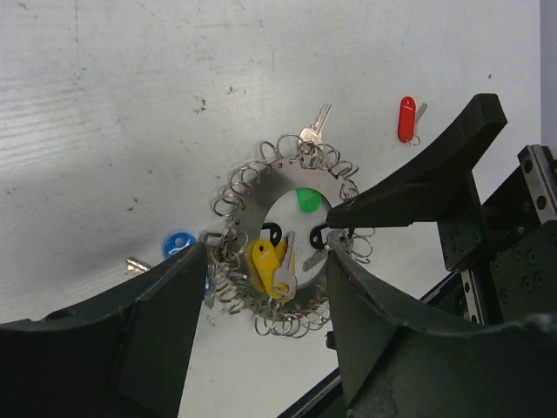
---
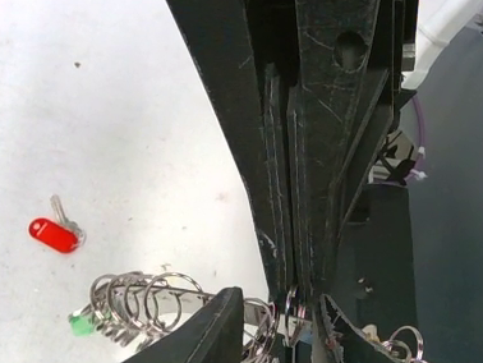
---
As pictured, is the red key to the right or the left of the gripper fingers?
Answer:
left
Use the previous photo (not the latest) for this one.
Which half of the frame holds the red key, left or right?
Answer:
right
